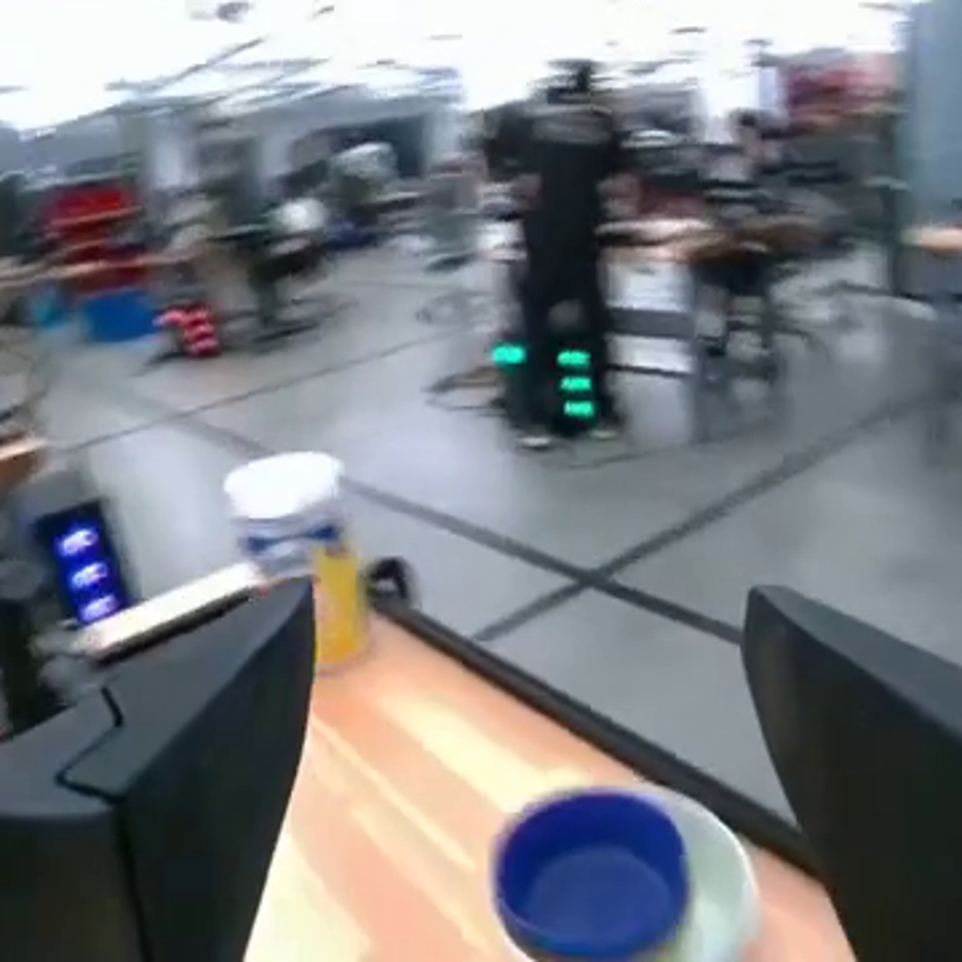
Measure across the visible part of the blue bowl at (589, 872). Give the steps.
Real size ≈ 11.7 cm
Edge pixels: (495, 875), (685, 875)
Apparent size = 685 − 495 = 190 px
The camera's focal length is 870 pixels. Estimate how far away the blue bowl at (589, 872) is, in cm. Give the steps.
Distance = focal length × real size ÷ apparent size = 870 × 11.7 ÷ 190 = 53.6 cm
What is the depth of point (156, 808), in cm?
6.2
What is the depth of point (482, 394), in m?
4.826
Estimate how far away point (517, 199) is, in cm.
368.5
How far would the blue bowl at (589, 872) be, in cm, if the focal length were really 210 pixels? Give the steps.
Distance = focal length × real size ÷ apparent size = 210 × 11.7 ÷ 190 = 12.9 cm
